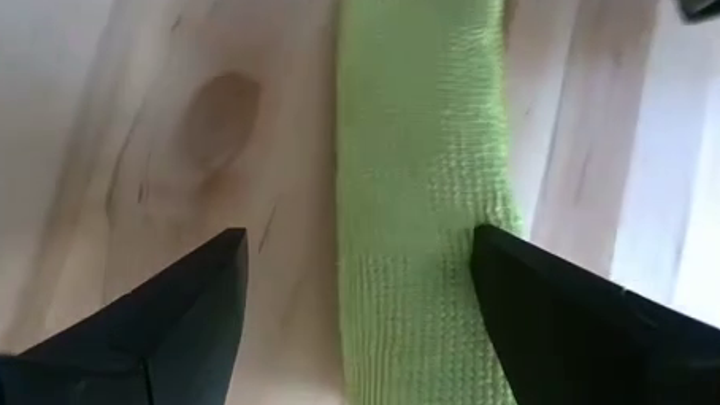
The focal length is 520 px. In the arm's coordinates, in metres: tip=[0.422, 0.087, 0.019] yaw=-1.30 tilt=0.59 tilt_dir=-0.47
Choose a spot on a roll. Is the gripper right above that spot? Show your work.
Roll: at (419, 191)
Going straight down, the gripper lands at: (310, 238)
Error right in the image ≈ 0.015 m
Error up in the image ≈ 0.012 m
Image right, in the arm's axes = (cos(yaw), sin(yaw)) = (cos(-1.30), sin(-1.30)) = (0.267, -0.964)
Image up, in the arm's axes = (-sin(yaw), cos(yaw)) = (0.964, 0.267)
Move = error right · image right + error up · image up = 0.015 · (0.267, -0.964) + 0.012 · (0.964, 0.267) = (0.016, -0.011) m
Target = tip + move = (0.422, 0.087) + (0.016, -0.011) = (0.438, 0.076) m
Distance to move = √(0.016² + (-0.011)²) = 0.019 m
Lined up (within 0.02 m)? 0.019 < 0.02, so yes
